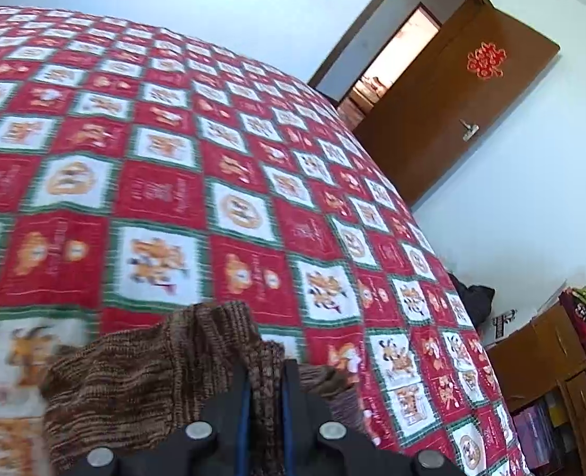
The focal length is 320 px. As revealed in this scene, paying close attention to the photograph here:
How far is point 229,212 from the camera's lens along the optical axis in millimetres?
347

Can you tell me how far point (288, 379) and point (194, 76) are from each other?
695 millimetres

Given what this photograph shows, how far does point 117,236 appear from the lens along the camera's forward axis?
0.244 m

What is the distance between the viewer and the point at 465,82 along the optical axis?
191.0 centimetres

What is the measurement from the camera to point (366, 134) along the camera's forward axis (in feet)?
8.860

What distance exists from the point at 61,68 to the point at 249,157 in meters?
0.376

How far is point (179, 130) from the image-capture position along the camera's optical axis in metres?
0.414

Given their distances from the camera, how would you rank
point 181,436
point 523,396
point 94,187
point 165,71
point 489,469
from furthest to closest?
point 523,396, point 165,71, point 489,469, point 94,187, point 181,436

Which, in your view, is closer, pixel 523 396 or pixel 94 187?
pixel 94 187

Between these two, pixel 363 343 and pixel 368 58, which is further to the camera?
pixel 368 58

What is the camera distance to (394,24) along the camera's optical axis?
3160 mm

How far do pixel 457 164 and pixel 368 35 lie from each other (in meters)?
2.286

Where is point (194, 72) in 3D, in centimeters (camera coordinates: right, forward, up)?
(-21.4, 64.6, 39.2)

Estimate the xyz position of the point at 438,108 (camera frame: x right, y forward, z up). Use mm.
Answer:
(1101, 2118, 1014)

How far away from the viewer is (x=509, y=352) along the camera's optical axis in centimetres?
110.3

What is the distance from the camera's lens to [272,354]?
0.109m

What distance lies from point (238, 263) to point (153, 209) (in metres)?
0.098

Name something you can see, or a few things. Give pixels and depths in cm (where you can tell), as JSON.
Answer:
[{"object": "brown door", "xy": [459, 103], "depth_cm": 196.4}, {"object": "bed", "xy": [119, 166], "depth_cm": 30.0}, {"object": "knit", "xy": [150, 380], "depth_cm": 12.2}, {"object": "wooden cabinet", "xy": [559, 380]}]
